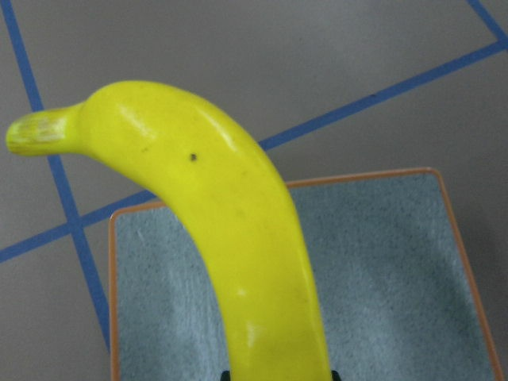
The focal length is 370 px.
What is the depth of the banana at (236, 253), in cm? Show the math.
Actual size: about 12.3 cm
Opposite edges: (88, 99), (326, 346)
Size in pixels = sqrt((326 - 88)^2 + (346 - 99)^2) = 343 px
Depth = focal length * actual size / size in pixels = 370 * 12.3 / 343 = 13.3 cm
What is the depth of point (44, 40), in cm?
33.4
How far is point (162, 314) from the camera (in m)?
0.219
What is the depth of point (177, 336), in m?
0.214
